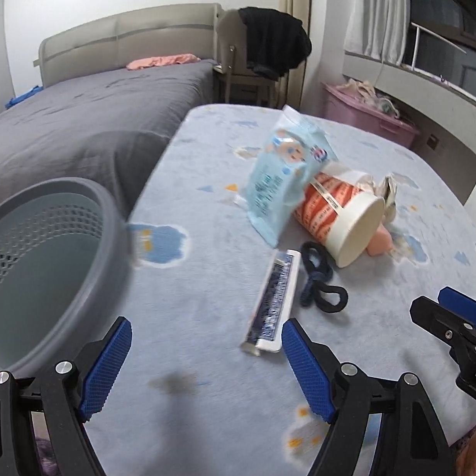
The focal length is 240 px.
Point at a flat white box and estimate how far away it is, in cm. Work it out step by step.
Position in the image: (272, 301)
Opposite edges: (260, 297), (291, 309)
Apparent size = sqrt((291 - 260)**2 + (309 - 297)**2) = 33 px
True size ~ 2.3 cm
Depth = focal length * true size / apparent size = 240 * 2.3 / 33 = 16.7 cm
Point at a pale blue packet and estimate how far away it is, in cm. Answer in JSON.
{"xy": [284, 185], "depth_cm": 18.1}
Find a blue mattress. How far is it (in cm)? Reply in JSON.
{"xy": [214, 309], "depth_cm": 17.1}
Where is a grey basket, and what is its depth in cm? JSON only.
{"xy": [25, 270], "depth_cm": 29.5}
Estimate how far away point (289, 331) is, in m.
0.105
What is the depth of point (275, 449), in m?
0.106
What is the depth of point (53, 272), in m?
0.337
